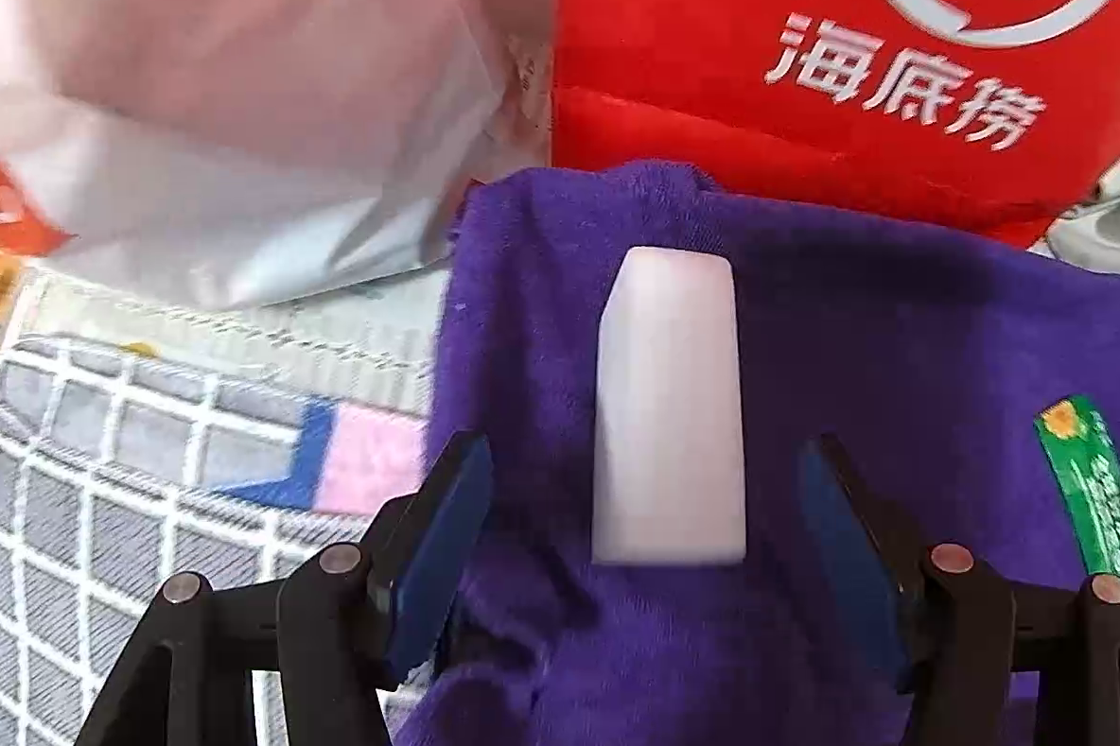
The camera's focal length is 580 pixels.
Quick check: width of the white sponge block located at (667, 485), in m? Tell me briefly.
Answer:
Around 0.035 m, I'd say.
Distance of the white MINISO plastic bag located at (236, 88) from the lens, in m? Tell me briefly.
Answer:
0.096 m.
